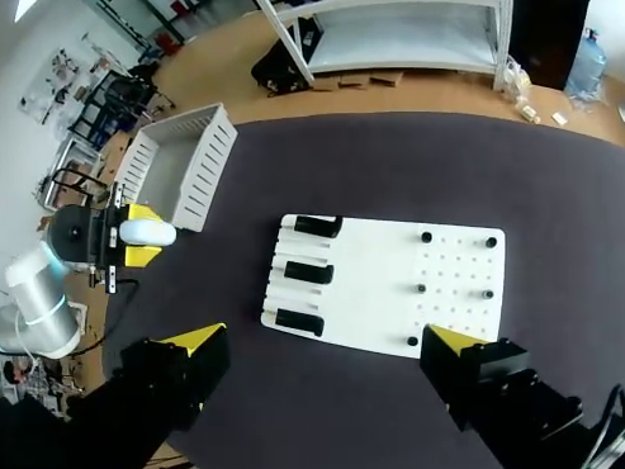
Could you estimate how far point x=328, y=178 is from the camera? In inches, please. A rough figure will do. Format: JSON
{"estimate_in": 15}
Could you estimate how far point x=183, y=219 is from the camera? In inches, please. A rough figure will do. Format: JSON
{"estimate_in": 16}
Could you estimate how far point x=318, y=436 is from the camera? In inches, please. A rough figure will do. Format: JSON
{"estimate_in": 11}
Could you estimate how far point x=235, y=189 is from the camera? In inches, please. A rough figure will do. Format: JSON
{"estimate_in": 18}
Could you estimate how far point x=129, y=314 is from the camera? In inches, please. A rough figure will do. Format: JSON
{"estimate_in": 19}
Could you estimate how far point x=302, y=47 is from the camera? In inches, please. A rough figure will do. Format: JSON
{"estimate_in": 56}
